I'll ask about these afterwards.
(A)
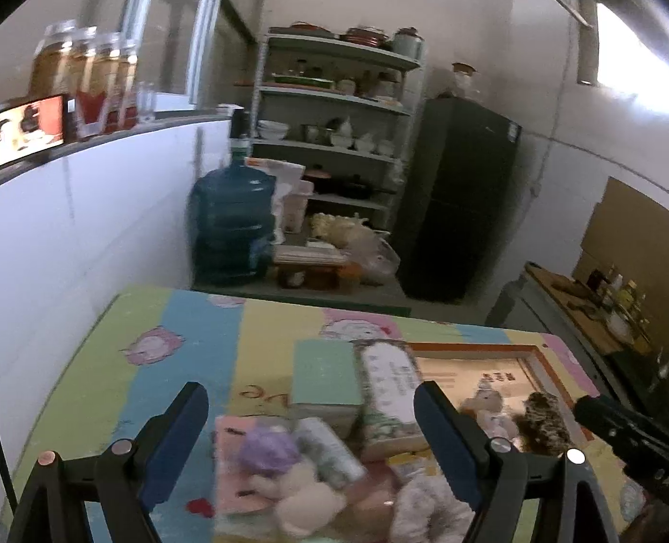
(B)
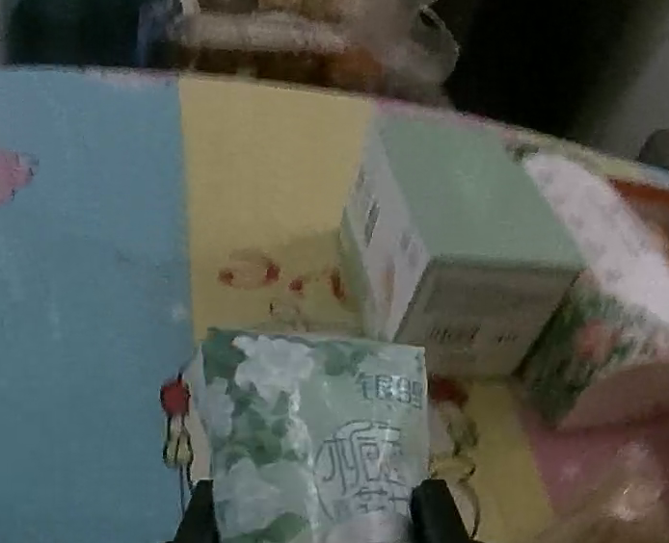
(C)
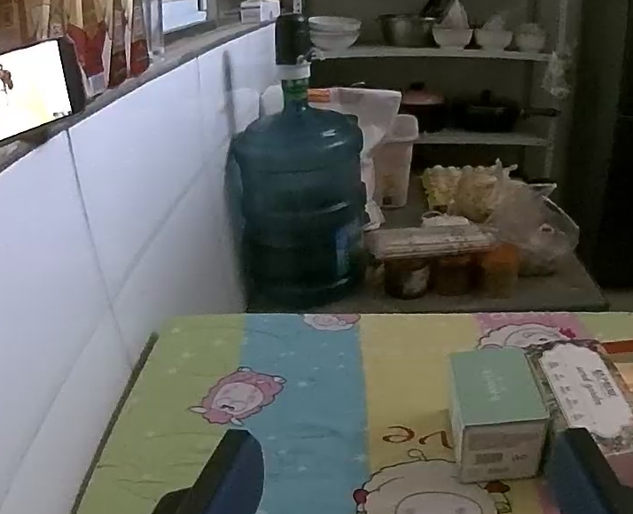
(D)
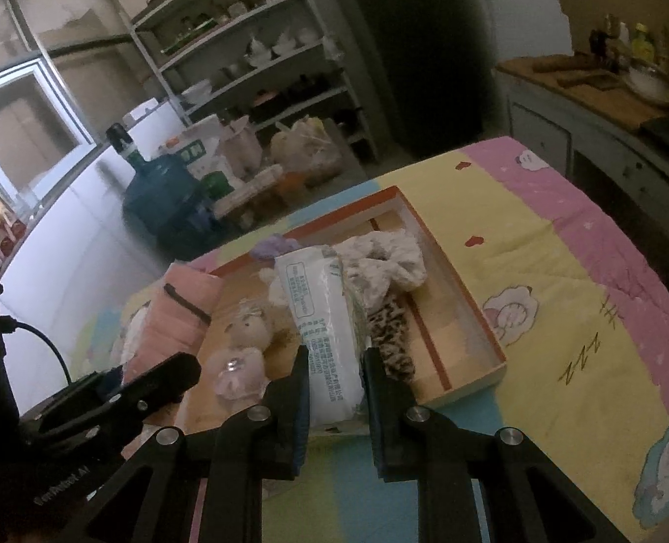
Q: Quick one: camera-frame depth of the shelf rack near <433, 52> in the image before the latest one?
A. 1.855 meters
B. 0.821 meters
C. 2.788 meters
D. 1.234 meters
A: A
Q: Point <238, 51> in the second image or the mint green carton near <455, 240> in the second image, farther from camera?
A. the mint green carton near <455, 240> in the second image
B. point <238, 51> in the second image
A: B
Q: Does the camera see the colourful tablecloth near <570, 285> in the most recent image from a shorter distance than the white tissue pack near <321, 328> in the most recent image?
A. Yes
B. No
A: B
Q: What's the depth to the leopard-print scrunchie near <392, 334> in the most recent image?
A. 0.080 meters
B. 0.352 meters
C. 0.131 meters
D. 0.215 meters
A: D
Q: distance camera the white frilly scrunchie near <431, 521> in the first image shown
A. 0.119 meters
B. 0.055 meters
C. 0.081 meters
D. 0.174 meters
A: D
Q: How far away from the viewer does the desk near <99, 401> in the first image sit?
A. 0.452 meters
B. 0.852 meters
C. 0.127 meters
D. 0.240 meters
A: D
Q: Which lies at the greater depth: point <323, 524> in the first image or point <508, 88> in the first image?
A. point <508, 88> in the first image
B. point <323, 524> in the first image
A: A
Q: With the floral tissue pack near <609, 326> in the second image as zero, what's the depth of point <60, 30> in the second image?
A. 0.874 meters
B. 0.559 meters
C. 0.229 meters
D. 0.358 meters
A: B
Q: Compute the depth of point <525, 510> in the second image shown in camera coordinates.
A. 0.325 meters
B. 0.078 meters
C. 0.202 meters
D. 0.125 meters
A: C
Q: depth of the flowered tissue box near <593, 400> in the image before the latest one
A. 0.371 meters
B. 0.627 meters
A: A
